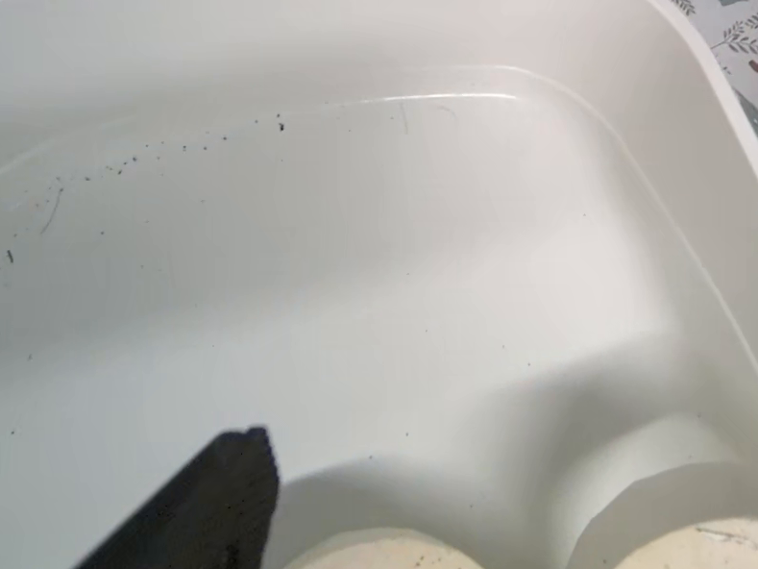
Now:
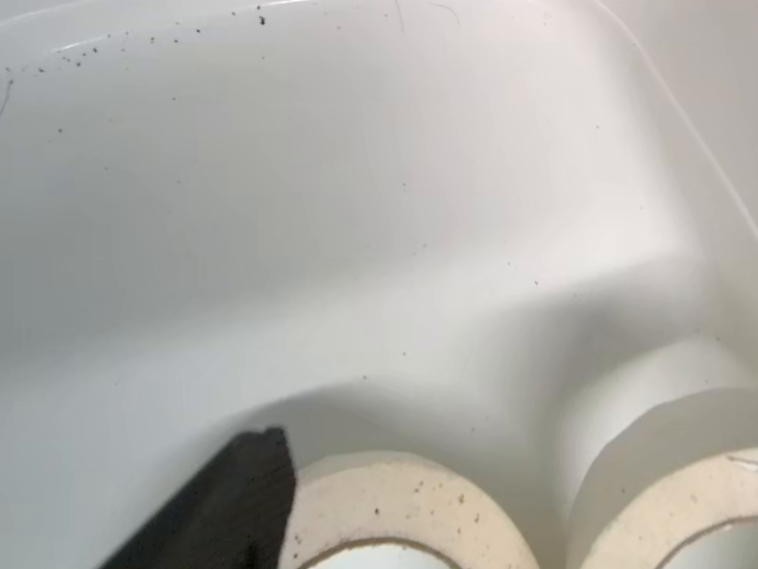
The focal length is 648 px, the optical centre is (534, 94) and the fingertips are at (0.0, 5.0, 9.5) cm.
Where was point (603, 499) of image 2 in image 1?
out of view
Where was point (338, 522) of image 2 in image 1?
out of view
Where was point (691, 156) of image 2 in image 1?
[669, 242]
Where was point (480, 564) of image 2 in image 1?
out of view
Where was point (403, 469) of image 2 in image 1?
[406, 544]
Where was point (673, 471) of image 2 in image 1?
[649, 541]
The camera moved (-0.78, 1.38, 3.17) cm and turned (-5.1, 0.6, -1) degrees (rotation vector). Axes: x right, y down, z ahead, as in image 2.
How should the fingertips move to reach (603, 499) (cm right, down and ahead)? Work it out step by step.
Match in image 1: out of view, so can't triangulate
Depth by eye ≈ 19.5 cm
Right of the camera ≈ 2.1 cm
Down from the camera ≈ 11.4 cm
From the fingertips = (right, down, depth) - fingertips = (2.1, 11.4, 19.5) - (0.0, 5.0, 9.5) = (2.1, 6.4, 10.0) cm
Between the fingers? no
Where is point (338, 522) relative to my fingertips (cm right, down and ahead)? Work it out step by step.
Match in image 1: out of view, so can't triangulate
Depth by eye ≈ 18.8 cm
Right of the camera ≈ -5.7 cm
Down from the camera ≈ 11.6 cm
From the fingertips = (right, down, depth) - fingertips = (-5.7, 11.6, 18.8) - (0.0, 5.0, 9.5) = (-5.7, 6.6, 9.3) cm
Between the fingers? no
